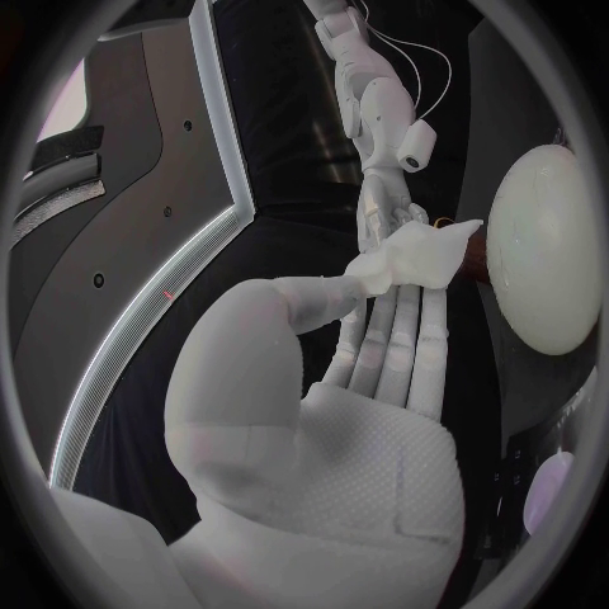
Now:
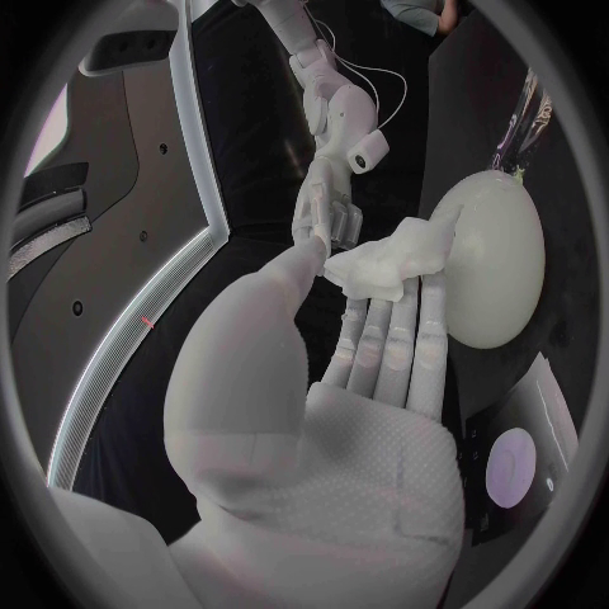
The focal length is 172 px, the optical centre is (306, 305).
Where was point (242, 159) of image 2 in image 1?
[270, 137]
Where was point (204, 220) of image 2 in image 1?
[230, 198]
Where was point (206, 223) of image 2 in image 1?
[231, 202]
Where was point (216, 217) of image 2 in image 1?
[241, 196]
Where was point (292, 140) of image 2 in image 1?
[322, 117]
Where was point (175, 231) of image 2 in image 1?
[200, 208]
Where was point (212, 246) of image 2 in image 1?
[237, 225]
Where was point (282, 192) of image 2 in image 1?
[310, 171]
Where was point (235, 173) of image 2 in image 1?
[262, 151]
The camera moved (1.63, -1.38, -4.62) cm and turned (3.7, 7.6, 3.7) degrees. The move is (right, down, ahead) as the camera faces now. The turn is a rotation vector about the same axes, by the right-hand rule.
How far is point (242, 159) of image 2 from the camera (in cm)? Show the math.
In image 1: (270, 137)
Lens distortion: too large to triangulate
Estimated depth ~ 115.9 cm
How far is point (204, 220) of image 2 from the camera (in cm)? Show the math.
In image 1: (230, 198)
Lens distortion: too large to triangulate
Estimated depth ~ 132.9 cm
